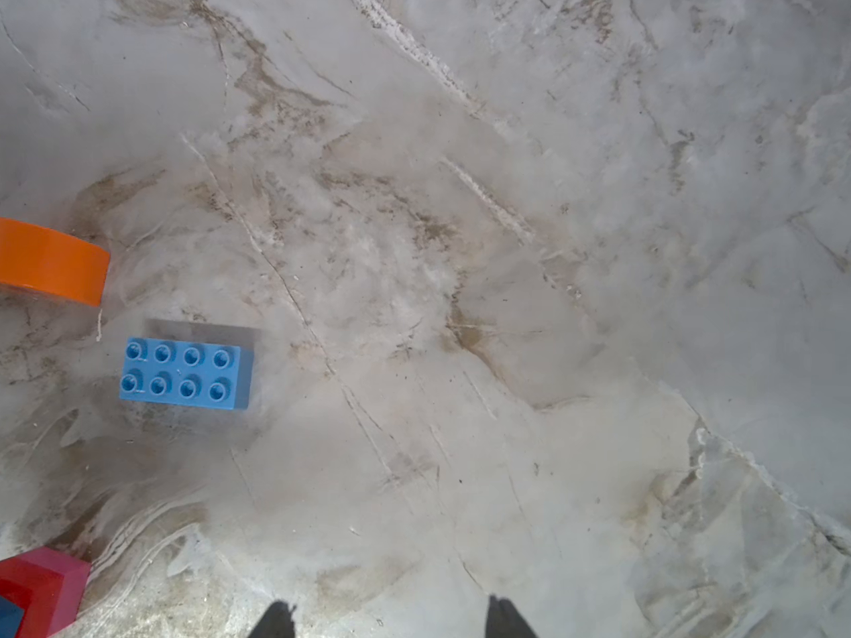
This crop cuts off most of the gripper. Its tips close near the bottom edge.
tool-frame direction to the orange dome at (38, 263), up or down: up
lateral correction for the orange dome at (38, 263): left
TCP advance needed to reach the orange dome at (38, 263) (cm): 17
